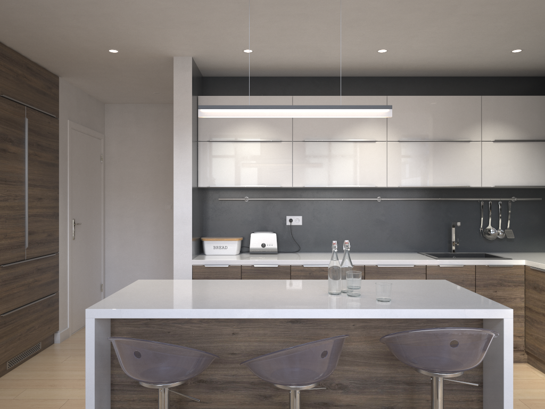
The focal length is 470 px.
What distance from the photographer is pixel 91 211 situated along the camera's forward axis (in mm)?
5224

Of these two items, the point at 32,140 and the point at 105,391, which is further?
the point at 32,140

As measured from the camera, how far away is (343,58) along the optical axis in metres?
3.89

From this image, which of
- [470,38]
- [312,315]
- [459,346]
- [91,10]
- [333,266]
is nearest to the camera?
[459,346]

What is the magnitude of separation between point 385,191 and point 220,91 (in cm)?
181

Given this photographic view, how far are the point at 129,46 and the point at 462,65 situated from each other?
2770 millimetres

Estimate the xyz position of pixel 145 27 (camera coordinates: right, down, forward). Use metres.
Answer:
(-0.86, -1.20, 3.20)

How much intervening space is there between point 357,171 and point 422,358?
2.44m

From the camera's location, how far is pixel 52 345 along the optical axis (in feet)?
14.3

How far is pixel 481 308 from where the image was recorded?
205 centimetres

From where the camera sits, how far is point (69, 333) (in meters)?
4.63

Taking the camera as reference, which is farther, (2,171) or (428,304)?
(2,171)

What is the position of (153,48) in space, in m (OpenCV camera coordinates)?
(-0.92, -1.20, 3.64)

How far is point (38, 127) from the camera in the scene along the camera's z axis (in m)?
4.04

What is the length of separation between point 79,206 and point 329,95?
278 cm

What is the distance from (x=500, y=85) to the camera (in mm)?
4426

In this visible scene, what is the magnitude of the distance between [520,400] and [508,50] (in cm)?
256

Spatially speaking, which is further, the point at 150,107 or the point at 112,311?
the point at 150,107

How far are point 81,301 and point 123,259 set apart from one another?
0.82m

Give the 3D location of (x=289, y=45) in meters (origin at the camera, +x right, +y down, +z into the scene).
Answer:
(0.13, -1.20, 3.55)

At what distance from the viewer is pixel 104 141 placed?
5.62m

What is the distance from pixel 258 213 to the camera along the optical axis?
4.43 metres

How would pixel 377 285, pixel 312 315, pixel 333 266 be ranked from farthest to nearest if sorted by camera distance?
pixel 333 266 → pixel 377 285 → pixel 312 315
